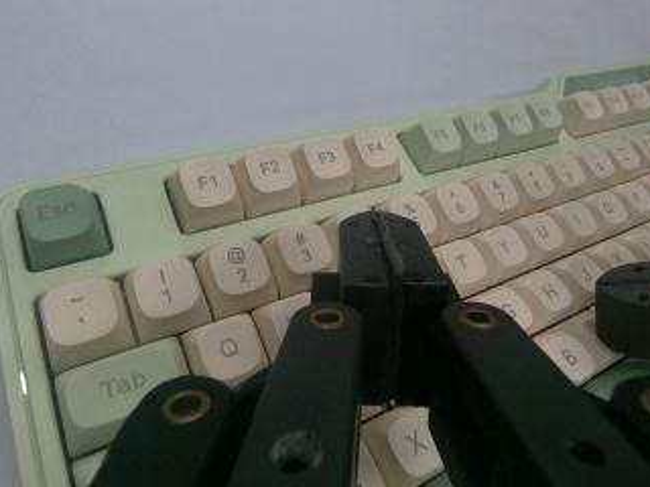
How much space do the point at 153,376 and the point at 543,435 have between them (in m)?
0.080

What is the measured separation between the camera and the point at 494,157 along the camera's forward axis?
0.174 metres

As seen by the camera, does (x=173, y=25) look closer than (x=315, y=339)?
No

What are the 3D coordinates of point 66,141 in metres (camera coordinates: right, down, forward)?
(-0.099, -0.039, 0.169)

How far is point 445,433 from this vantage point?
0.073 m

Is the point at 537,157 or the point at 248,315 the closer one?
the point at 248,315

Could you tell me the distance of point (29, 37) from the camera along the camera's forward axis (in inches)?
7.64

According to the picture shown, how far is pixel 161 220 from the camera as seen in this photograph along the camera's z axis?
0.124m

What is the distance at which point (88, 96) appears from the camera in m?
0.183

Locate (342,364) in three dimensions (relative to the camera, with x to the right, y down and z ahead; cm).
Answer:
(0.2, 1.7, 6.2)

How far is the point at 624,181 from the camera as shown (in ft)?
0.604

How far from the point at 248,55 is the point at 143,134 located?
2.95 inches

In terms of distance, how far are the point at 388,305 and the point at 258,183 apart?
6.6 cm

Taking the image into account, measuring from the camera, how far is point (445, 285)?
7.5 cm

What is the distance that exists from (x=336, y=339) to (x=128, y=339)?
2.39 inches

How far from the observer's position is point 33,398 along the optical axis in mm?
95

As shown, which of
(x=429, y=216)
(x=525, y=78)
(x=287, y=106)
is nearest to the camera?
(x=429, y=216)
